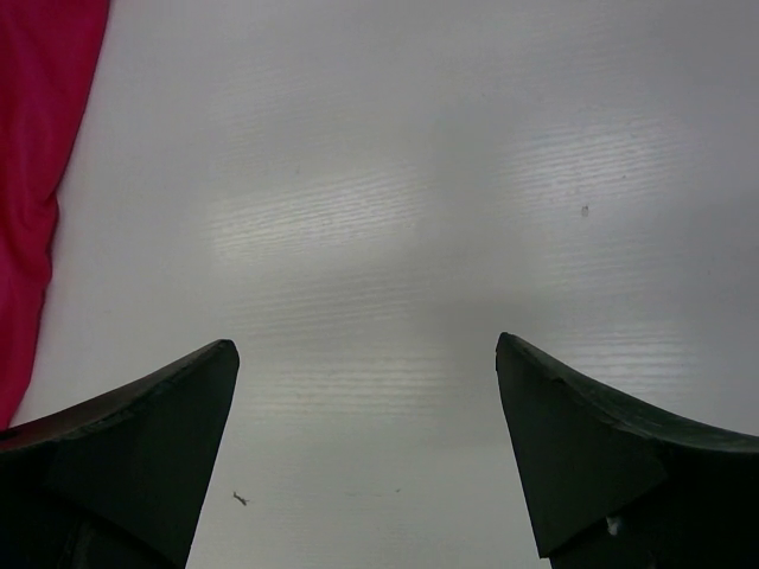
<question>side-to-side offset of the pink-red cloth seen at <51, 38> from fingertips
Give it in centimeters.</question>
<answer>left 21.0 cm</answer>
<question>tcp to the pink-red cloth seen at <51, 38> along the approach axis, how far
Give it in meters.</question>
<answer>0.241 m</answer>
